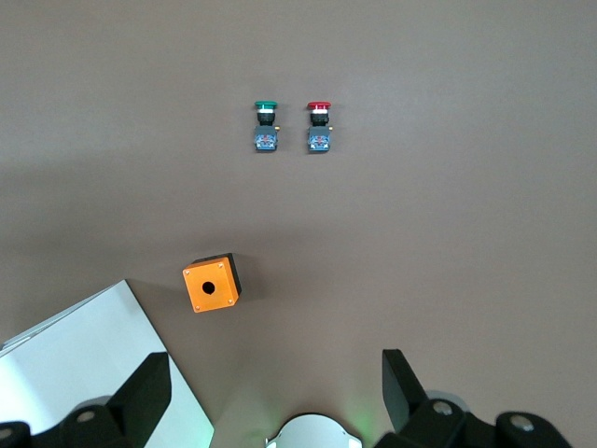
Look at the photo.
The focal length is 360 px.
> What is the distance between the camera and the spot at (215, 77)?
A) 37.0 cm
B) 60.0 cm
B) 60.0 cm
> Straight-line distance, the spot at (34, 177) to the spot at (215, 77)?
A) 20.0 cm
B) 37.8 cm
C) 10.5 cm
B) 37.8 cm
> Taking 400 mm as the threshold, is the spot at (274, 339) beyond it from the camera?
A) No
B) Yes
B) Yes
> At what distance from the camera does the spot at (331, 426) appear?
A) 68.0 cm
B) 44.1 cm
A) 68.0 cm
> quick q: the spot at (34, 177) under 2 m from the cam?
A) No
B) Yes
B) Yes
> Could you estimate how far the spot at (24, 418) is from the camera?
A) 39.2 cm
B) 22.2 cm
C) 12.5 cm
A) 39.2 cm
